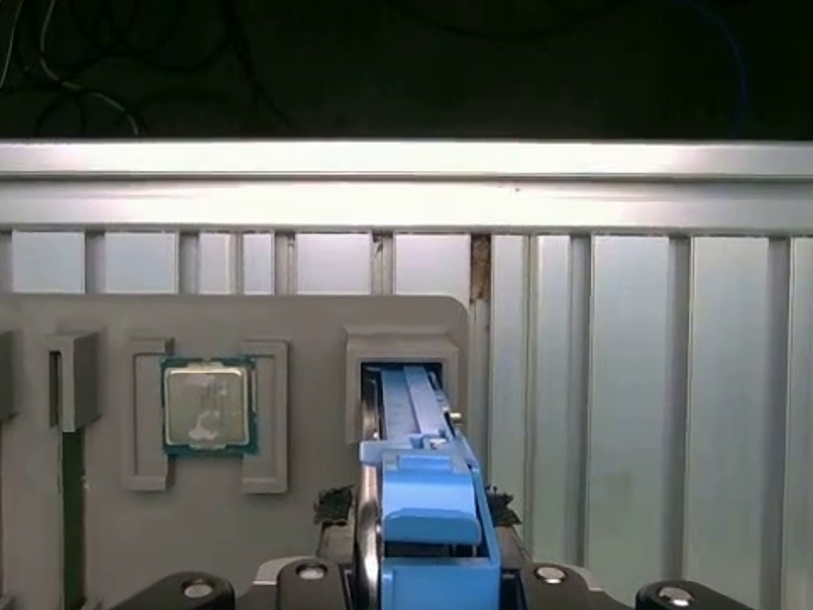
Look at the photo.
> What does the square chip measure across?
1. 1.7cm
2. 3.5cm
2
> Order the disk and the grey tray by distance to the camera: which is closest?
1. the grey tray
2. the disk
2
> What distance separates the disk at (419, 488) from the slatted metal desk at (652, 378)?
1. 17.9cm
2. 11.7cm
1
